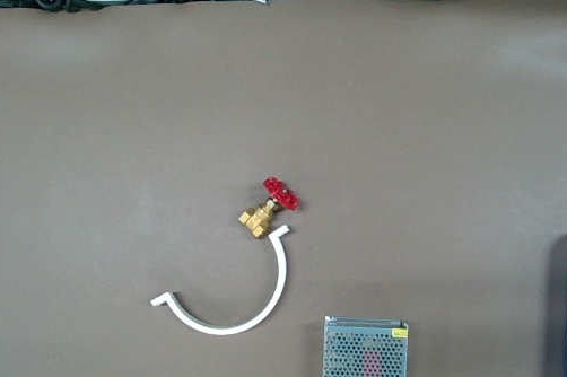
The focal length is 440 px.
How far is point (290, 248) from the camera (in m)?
0.57
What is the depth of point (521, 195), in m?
0.56
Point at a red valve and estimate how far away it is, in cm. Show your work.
Pixel: (275, 186)
Edge pixels: (267, 178), (295, 209)
Size in pixels = √((295 − 267)² + (209 − 178)²) = 42 px
Real size ≈ 5.1 cm
Distance from the camera = focal length × real size / size in pixels = 440 × 5.1 / 42 = 53.4 cm
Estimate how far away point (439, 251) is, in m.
0.56
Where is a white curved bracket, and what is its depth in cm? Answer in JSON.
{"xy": [275, 237], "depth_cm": 54.8}
